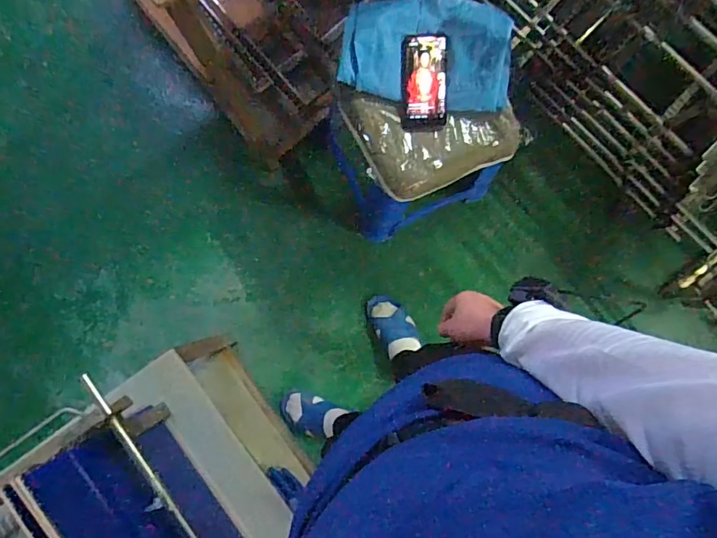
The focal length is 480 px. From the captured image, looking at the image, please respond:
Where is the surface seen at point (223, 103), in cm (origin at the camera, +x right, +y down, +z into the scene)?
(-37.4, -45.8, 132.6)

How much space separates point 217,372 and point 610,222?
3.606 feet

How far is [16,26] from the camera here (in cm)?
129.1

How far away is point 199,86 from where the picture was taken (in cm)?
131.9

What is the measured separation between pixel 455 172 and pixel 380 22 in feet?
1.020

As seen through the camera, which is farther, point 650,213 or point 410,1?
point 650,213

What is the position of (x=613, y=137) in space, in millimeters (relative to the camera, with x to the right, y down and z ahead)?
(582, -301, 1127)

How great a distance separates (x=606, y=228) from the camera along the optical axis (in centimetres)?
132.8

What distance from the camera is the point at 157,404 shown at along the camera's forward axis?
824mm

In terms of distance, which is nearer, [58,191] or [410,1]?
[410,1]

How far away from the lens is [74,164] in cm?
134.0

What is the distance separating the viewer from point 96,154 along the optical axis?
1.351m

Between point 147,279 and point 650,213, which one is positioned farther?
point 147,279

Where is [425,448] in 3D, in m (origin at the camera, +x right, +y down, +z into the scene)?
(0.050, 0.134, 0.363)

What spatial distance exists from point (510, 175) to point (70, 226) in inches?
49.70

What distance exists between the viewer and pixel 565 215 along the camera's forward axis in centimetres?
136.9

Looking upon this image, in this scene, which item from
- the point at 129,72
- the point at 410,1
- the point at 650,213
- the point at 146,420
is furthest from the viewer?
the point at 129,72

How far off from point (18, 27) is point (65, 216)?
20.55 inches

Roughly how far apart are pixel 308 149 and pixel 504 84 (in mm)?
553

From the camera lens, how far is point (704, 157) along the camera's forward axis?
0.982 meters

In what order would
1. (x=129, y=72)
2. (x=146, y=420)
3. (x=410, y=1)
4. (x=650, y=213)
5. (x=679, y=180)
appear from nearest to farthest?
(x=146, y=420) → (x=410, y=1) → (x=679, y=180) → (x=650, y=213) → (x=129, y=72)

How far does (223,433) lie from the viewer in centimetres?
86.1

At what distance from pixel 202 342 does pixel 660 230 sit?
1171 mm
